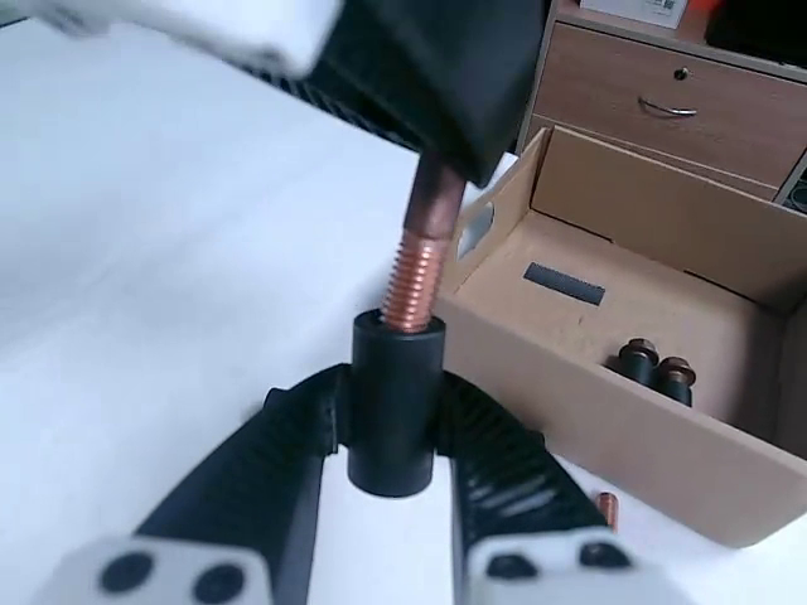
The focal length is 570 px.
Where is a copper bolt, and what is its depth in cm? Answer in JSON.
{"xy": [435, 201], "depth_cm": 11.1}
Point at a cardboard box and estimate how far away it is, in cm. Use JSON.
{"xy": [696, 261], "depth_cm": 37.1}
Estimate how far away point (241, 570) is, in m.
0.075
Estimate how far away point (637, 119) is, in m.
1.071
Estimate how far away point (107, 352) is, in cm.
30.3
